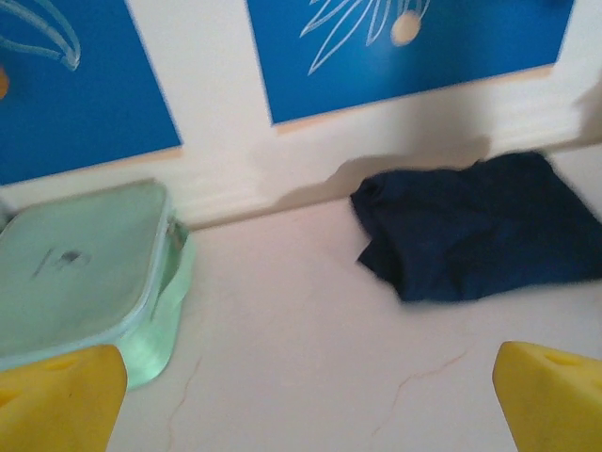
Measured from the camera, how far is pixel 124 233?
1.446 feet

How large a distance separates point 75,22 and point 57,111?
0.109 m

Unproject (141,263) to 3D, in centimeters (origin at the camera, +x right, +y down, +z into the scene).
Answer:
(-17.1, 4.0, 39.3)

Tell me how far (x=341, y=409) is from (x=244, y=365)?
10.9cm

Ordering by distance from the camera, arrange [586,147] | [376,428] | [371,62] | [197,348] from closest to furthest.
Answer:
1. [376,428]
2. [197,348]
3. [371,62]
4. [586,147]

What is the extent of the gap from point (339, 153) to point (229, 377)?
1.108ft

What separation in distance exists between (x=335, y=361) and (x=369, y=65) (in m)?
0.362

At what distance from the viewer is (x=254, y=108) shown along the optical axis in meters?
0.484

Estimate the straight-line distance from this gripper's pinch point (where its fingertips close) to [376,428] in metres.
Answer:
0.271

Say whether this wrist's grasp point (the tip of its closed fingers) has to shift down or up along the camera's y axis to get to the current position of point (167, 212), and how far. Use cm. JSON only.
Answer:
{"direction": "up", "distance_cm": 5.1}

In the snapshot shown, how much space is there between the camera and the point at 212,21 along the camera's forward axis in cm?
41.3

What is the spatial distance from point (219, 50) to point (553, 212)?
1.460 ft

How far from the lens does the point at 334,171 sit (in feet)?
1.854

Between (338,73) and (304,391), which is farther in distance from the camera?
(338,73)

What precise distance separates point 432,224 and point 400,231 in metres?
0.039

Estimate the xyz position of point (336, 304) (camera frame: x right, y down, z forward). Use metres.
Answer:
(0.040, 0.090, 0.422)

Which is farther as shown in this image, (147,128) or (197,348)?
(147,128)

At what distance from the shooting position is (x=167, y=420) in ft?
1.148

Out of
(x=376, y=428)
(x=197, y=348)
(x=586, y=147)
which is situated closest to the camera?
(x=376, y=428)

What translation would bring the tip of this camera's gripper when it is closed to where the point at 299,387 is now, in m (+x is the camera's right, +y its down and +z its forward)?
(-0.003, 0.121, 0.261)

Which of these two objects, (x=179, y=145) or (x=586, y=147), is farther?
(x=586, y=147)

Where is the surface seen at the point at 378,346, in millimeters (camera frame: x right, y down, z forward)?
(78, 122, 374)

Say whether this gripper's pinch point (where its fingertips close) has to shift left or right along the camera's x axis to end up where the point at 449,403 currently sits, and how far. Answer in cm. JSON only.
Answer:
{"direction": "right", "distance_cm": 12.9}

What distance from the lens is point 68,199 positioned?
20.13 inches

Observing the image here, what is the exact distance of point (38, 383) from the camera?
71 mm

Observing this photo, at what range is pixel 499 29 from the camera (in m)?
0.475

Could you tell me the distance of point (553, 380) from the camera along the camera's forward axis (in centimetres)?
7.3
